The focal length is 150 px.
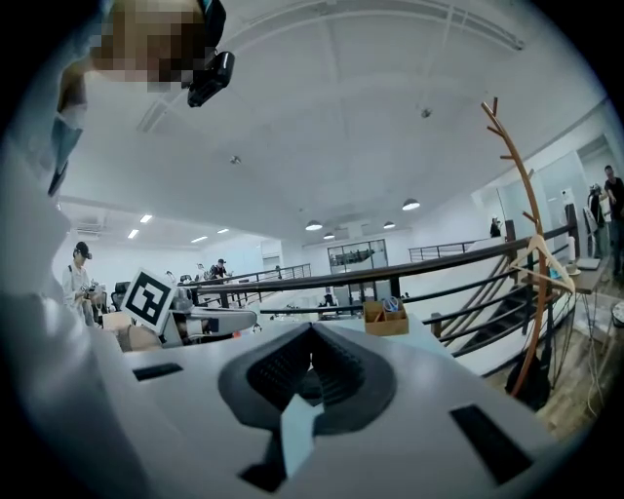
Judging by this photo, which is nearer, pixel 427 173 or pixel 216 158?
pixel 216 158

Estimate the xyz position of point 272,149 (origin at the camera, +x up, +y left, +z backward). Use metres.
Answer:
(2.173, 0.876, -2.751)

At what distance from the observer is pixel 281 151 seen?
286.2cm

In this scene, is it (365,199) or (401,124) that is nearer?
(401,124)

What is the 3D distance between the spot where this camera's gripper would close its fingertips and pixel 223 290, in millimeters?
1325

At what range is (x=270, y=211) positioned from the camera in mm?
4518

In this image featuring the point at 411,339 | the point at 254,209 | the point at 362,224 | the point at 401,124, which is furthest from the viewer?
the point at 362,224

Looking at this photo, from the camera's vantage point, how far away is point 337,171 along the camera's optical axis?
3773 mm

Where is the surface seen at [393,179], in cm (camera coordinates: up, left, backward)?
(232.1, -265.6, -422.6)

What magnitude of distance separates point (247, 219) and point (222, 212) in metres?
0.77

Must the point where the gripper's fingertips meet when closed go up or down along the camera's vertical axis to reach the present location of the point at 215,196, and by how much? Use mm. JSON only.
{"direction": "up", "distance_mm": 1226}

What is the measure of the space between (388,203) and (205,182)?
21.089ft

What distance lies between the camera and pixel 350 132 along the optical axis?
254.5 cm

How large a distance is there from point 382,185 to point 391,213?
77.93 inches

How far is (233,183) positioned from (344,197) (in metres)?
3.68

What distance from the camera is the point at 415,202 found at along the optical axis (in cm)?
363.3

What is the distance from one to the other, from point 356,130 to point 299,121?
3.909ft

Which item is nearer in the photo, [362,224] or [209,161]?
[209,161]

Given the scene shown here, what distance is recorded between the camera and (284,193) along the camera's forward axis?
4.41 metres

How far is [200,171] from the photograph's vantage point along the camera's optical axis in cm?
229.9

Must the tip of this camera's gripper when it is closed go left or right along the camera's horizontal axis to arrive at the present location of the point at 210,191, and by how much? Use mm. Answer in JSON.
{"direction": "left", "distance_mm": 2171}

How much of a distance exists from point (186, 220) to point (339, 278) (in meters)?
3.01

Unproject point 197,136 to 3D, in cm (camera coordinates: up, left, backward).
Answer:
(206.1, 210.4, -185.3)

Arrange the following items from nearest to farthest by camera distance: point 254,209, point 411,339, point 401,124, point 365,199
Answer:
point 411,339
point 401,124
point 254,209
point 365,199

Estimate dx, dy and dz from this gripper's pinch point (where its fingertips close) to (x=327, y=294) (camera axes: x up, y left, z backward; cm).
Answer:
(-253.3, -81.6, -808.1)

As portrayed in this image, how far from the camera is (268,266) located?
566.8 cm

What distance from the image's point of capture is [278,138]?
251.0 cm
